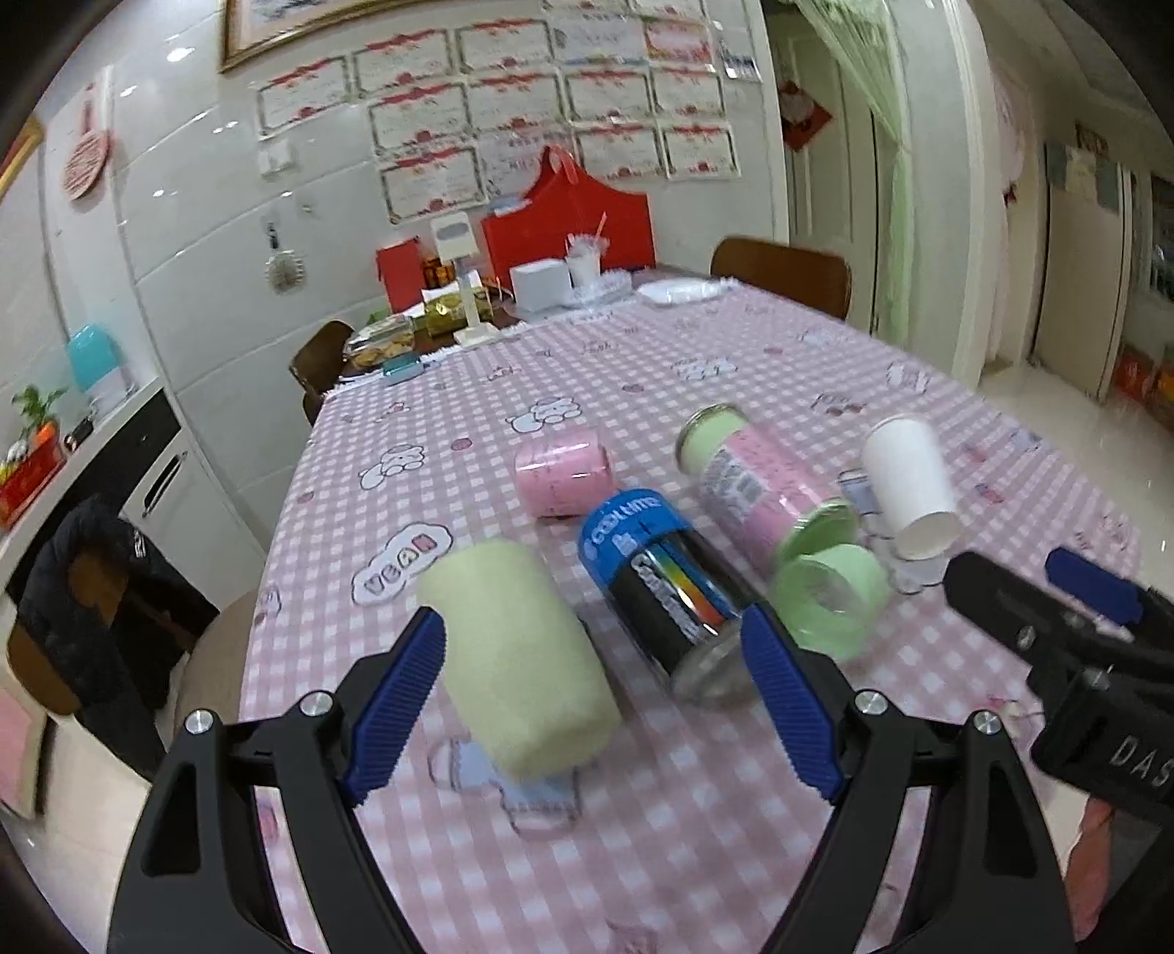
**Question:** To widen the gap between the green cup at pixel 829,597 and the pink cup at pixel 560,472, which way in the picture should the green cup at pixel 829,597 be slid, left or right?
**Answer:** right

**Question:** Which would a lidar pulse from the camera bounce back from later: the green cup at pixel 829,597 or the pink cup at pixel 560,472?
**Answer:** the pink cup

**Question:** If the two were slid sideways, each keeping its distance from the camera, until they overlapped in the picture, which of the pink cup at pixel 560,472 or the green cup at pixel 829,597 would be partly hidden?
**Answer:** the pink cup

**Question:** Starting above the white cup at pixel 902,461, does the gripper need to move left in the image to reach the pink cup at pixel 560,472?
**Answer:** yes

